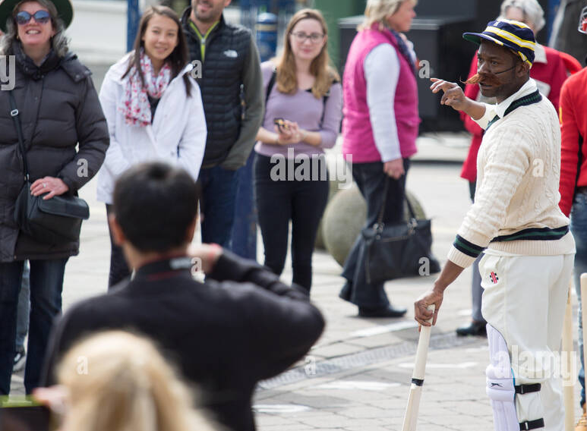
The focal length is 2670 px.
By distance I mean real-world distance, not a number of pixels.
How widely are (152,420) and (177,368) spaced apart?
1.60 metres

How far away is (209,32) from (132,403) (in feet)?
35.5

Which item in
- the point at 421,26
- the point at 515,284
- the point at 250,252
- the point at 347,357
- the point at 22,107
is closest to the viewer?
the point at 515,284

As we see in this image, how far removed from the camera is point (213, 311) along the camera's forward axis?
6143 millimetres

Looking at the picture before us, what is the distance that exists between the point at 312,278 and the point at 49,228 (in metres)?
6.34

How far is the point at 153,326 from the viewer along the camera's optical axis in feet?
19.8

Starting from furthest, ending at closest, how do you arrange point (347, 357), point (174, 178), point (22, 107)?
point (347, 357) > point (22, 107) > point (174, 178)

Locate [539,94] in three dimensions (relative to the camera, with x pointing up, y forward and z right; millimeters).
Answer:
(445, 9789, 904)

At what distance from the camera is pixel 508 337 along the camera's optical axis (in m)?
9.60

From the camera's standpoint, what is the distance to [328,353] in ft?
50.8

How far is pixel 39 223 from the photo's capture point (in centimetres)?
1242

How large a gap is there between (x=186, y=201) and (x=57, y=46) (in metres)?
6.63

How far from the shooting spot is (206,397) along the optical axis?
627 centimetres

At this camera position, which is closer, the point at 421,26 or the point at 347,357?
the point at 347,357

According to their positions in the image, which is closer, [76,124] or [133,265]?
[133,265]

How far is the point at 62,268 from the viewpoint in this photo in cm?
1307

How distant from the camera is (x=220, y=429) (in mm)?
6379

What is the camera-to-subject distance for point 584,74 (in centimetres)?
1218

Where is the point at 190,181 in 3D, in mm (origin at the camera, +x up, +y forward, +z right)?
(80, 6279, -243)

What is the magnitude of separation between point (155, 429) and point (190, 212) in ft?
5.88

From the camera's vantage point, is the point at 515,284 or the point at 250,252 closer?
the point at 515,284

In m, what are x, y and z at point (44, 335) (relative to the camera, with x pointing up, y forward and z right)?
(-0.59, 12.97, -1.21)

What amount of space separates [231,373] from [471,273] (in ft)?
37.8
